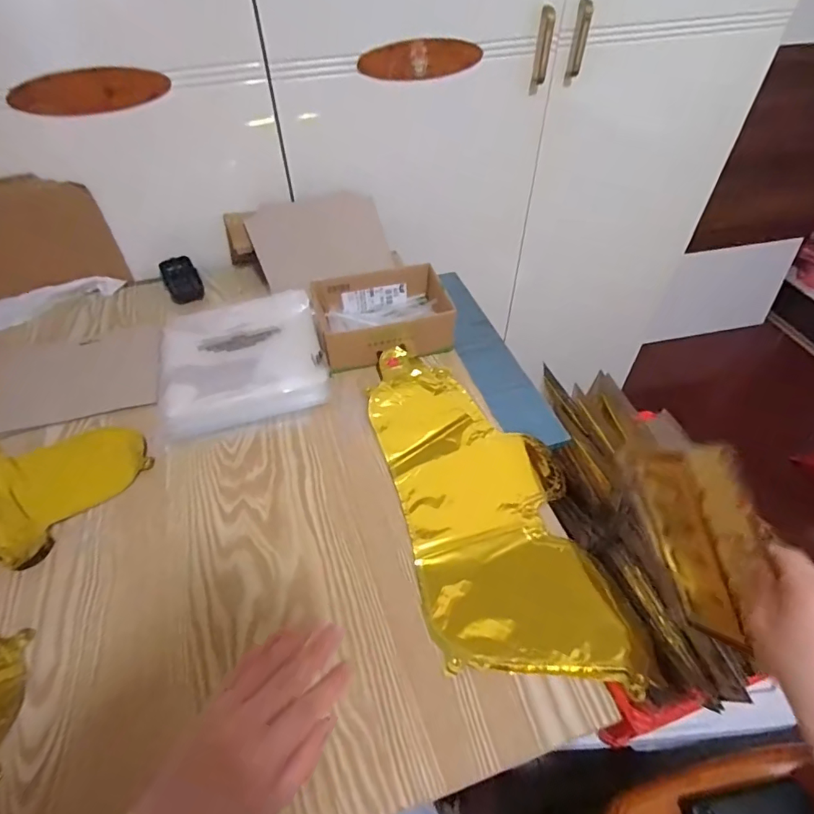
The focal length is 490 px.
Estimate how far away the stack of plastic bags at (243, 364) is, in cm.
66.6
